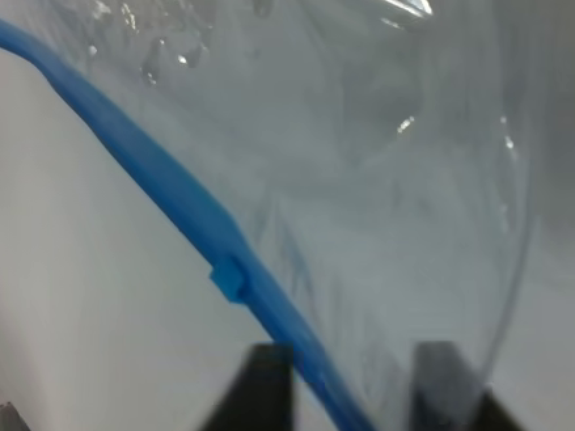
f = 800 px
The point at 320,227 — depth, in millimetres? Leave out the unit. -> 190
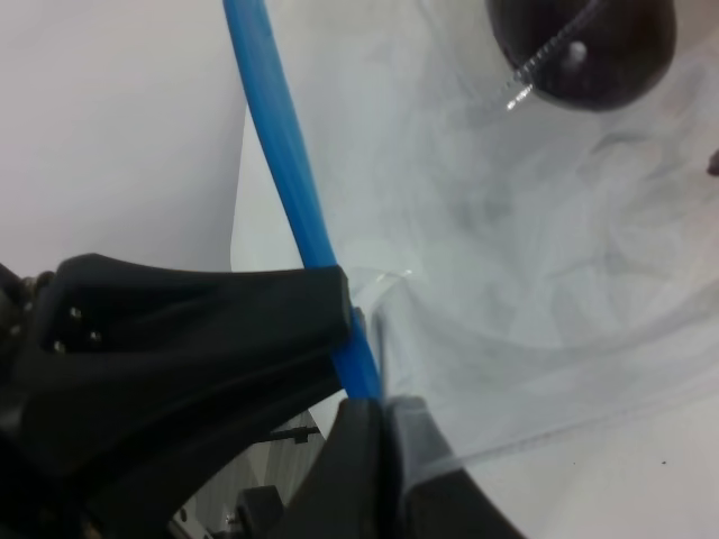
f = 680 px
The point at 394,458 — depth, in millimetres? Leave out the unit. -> 99
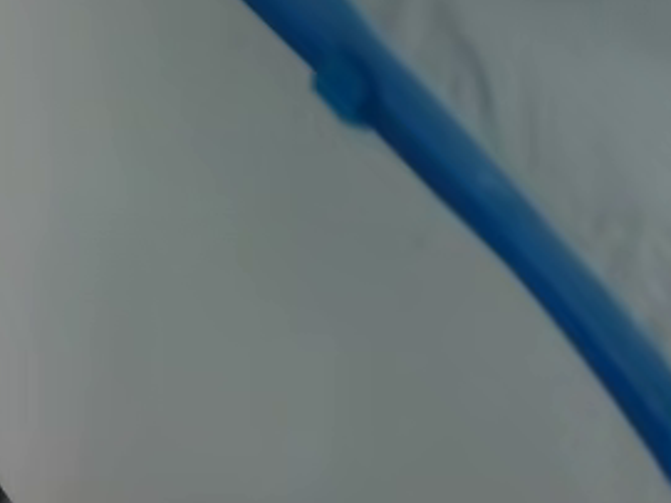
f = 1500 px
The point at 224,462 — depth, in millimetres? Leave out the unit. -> 326
